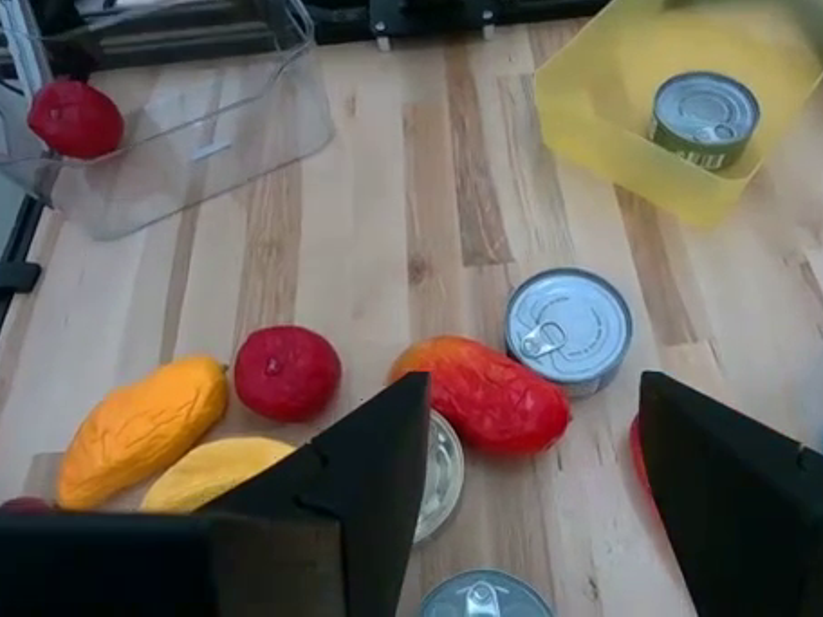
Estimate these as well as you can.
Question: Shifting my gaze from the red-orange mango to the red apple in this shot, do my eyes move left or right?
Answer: left

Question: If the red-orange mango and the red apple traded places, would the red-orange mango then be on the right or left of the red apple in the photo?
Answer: left

